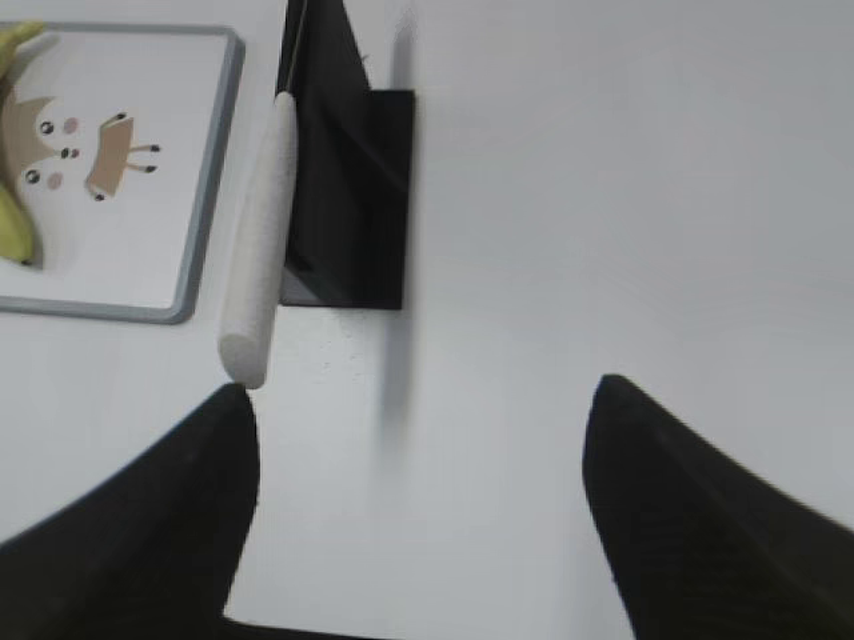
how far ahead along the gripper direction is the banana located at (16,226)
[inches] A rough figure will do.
about 12 in

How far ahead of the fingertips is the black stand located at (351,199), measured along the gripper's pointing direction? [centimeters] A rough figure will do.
about 29 cm

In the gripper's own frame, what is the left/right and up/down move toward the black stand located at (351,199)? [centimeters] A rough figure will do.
4 cm left / 4 cm down

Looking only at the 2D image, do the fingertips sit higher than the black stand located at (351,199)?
no

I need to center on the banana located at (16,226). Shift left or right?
left

